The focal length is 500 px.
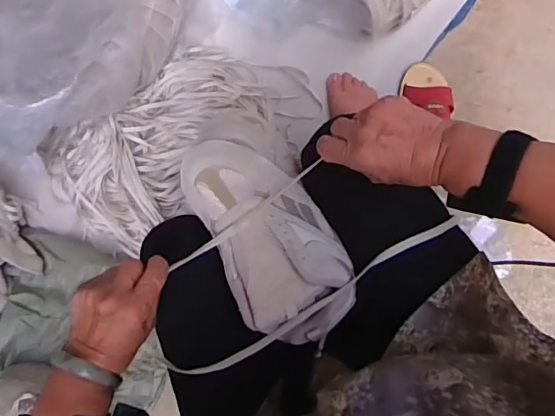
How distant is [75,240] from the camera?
972 mm

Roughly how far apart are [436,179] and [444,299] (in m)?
0.127

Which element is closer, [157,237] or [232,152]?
[232,152]

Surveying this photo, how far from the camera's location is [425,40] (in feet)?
2.955

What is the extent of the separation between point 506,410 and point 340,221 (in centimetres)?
50.8

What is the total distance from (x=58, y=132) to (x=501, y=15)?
84.6cm

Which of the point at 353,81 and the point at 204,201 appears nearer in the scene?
the point at 204,201

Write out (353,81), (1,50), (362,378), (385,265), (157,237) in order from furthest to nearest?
(353,81) → (1,50) → (157,237) → (385,265) → (362,378)

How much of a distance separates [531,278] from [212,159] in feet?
2.280

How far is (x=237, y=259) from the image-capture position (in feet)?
1.590

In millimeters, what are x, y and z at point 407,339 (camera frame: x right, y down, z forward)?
(116, 118, 448)

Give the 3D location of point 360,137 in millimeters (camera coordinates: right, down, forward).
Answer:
(70, -59, 420)

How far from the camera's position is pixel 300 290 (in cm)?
47.0

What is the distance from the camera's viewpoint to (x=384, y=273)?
1.582 feet

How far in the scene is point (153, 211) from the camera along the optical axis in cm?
87.5

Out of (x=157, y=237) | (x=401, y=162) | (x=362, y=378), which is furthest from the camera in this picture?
(x=157, y=237)

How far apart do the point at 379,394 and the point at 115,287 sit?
24.2 cm

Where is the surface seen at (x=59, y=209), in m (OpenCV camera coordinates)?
(-0.422, 0.002, 0.971)

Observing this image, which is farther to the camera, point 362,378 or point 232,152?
point 232,152

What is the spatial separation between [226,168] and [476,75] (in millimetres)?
611

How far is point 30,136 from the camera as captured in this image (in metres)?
0.700

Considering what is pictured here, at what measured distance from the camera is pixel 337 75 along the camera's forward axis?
90.9 centimetres

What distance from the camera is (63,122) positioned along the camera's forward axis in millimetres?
727
